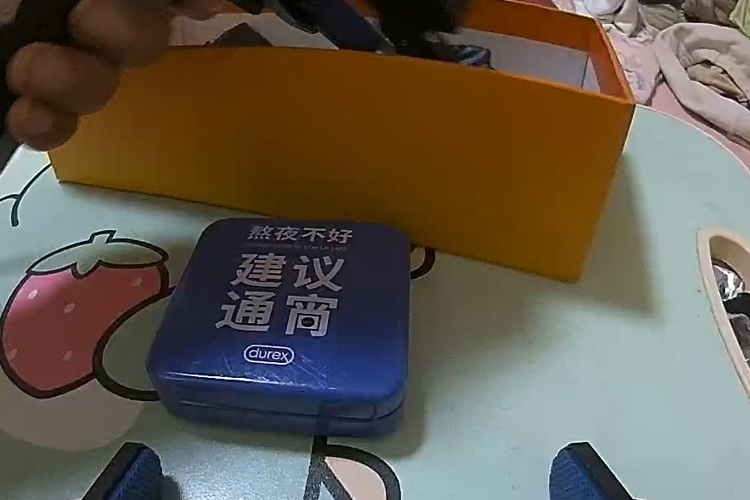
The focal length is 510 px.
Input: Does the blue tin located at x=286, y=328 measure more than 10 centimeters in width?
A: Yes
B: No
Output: B
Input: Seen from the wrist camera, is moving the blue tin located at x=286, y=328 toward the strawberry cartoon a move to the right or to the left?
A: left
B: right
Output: A
